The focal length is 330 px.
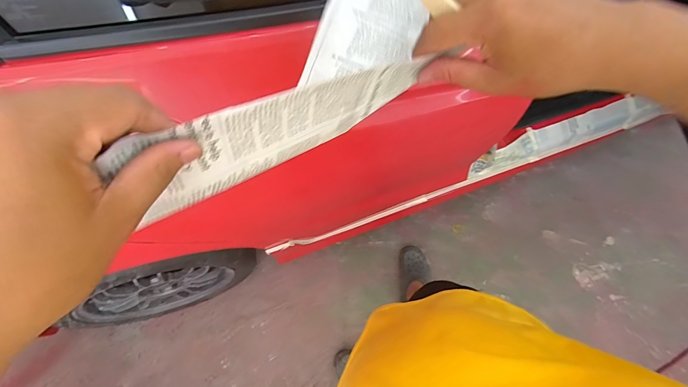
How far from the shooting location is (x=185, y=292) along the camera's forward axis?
115.5cm

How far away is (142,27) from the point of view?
1.435 feet

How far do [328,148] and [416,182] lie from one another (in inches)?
13.18

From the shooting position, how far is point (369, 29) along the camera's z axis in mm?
317

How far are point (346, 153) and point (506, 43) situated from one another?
901 mm

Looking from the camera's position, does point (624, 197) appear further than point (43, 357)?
Yes

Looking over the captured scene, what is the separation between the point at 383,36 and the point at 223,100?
0.912 feet

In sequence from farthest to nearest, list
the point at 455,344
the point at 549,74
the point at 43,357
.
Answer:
the point at 43,357 > the point at 455,344 > the point at 549,74

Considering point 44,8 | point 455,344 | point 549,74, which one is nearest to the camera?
point 549,74

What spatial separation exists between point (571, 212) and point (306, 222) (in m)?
1.175

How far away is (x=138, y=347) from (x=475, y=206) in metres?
1.471

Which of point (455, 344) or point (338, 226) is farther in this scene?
point (338, 226)

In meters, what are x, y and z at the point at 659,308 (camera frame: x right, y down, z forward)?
(1.258, 0.459, 1.322)

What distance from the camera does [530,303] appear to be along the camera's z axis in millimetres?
1339

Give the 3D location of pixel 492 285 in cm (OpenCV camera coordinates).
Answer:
(60.9, 37.7, 135.8)

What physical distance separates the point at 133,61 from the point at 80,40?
59mm

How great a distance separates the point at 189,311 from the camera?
1320 millimetres

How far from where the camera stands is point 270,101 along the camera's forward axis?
0.212 meters

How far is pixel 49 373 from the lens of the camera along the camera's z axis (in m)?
1.238

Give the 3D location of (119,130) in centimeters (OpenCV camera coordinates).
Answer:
(-10.4, -2.9, 15.4)

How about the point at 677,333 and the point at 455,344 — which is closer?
the point at 455,344

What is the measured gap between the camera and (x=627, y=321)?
1.306 m

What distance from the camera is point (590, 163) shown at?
4.858 ft
